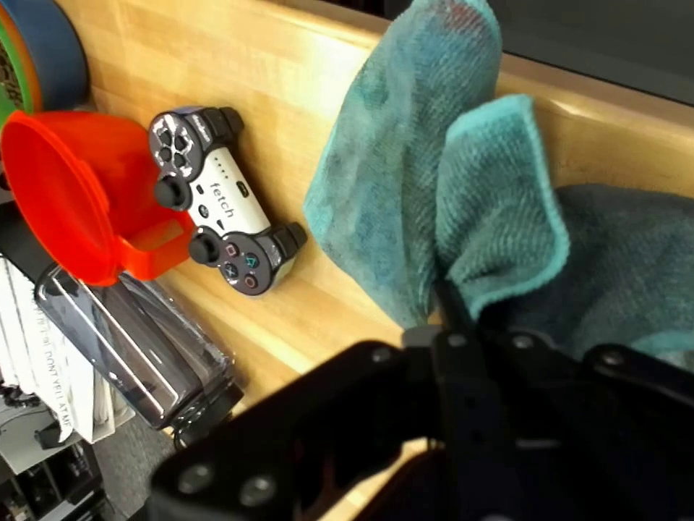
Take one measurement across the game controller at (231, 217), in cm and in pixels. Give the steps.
Actual size ≈ 13.0 cm
Endpoints: (171, 111), (270, 286)
Apparent size = √((270 - 171)² + (286 - 111)²) = 201 px
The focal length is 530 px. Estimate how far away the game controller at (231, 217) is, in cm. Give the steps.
Depth = focal length · actual size / apparent size = 530 · 13.0 / 201 = 34.3 cm
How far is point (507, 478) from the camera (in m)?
0.075
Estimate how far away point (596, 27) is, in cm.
106.5
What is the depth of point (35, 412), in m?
4.661
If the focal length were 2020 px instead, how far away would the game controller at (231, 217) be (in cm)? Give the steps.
Depth = focal length · actual size / apparent size = 2020 · 13.0 / 201 = 130.6 cm
